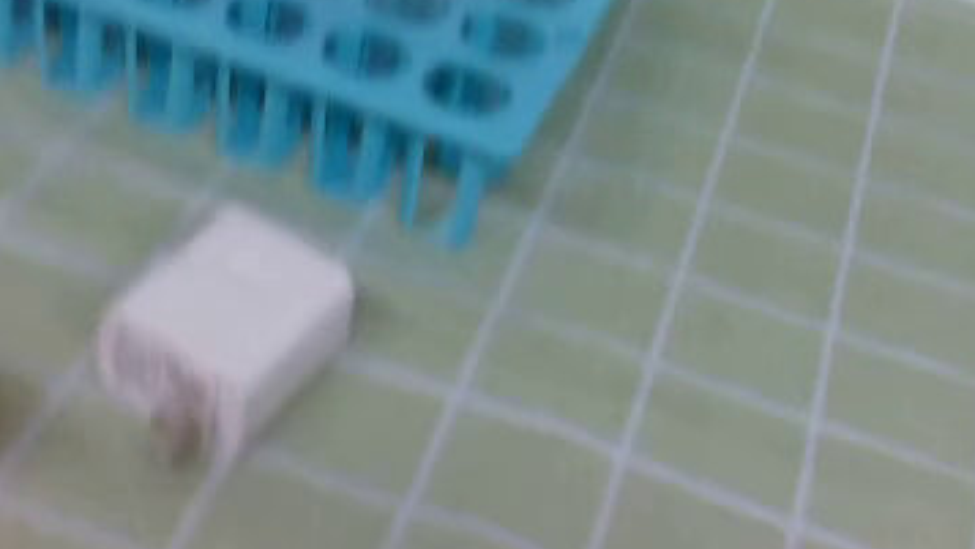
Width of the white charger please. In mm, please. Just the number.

60

